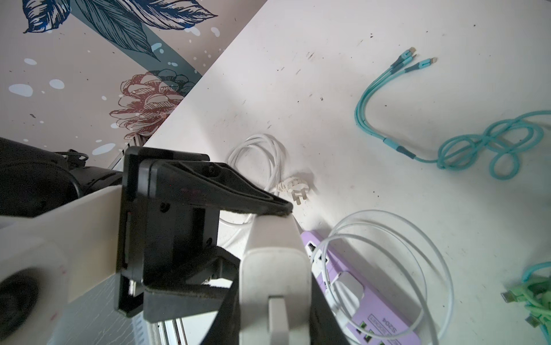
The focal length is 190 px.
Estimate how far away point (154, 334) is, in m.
0.378
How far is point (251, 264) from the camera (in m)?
0.070
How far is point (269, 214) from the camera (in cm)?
11.2
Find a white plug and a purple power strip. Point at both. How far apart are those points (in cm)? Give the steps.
White plug: at (295, 186), depth ≈ 32.5 cm
Purple power strip: at (377, 314), depth ≈ 21.3 cm
Difference across the image ≈ 14.6 cm
Depth difference = 32.5 - 21.3 = 11.2 cm
Straight-line distance = √(difference across the image² + depth difference²) = √(14.6² + 11.2²) = 18.4 cm
